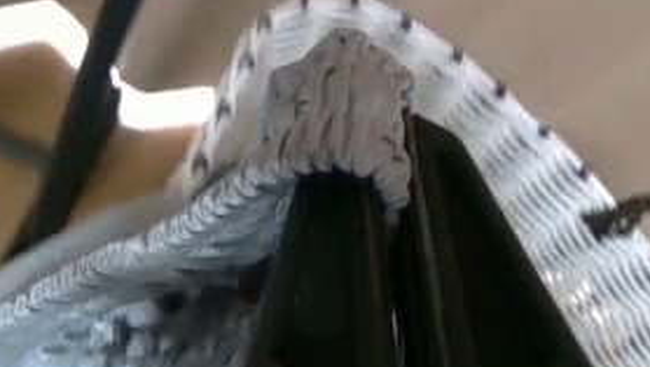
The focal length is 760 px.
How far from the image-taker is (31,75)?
78.8 centimetres

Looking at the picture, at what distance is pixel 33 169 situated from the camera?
762 millimetres

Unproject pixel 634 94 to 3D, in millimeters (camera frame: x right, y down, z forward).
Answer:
(286, -81, 690)

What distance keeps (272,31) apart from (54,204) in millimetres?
392

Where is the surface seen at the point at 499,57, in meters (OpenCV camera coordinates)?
(0.159, -0.114, 0.684)

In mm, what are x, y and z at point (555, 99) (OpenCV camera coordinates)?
(220, -80, 717)

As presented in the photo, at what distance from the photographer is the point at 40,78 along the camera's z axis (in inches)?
31.13

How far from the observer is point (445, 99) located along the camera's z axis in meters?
0.480

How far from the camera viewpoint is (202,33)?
744mm

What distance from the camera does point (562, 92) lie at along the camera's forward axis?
2.321ft

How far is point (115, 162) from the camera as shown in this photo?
0.786 m

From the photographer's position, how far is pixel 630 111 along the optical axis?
71.0 centimetres

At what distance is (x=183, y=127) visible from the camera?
0.844 metres
